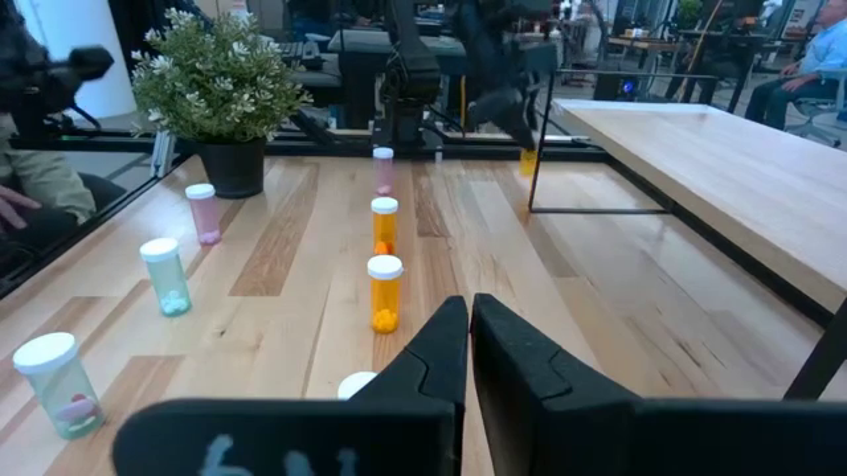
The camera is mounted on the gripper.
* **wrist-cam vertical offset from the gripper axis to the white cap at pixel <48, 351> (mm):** 82 down
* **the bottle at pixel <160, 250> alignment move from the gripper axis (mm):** 221 left / 68 down
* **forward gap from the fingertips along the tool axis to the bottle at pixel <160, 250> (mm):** 212
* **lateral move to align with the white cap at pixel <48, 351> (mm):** 220 left
